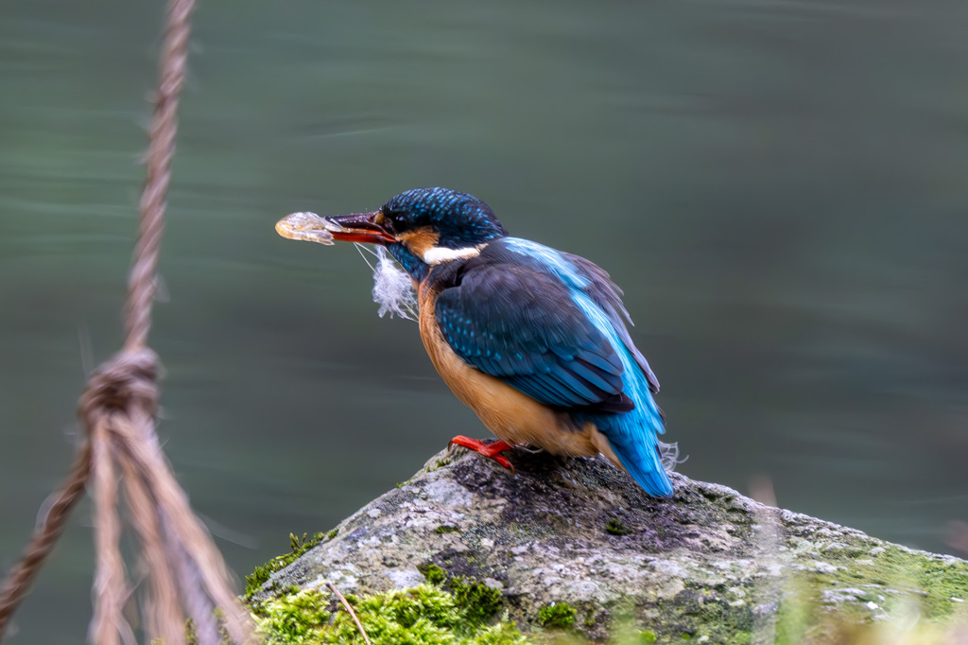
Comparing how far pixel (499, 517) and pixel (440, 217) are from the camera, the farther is pixel (440, 217).
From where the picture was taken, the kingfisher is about 17.2 inches away.
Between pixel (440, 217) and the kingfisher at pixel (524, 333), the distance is 2.4 inches.
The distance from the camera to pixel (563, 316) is 17.2 inches.
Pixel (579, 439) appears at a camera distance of 17.0 inches.
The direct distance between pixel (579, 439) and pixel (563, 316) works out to 1.6 inches.
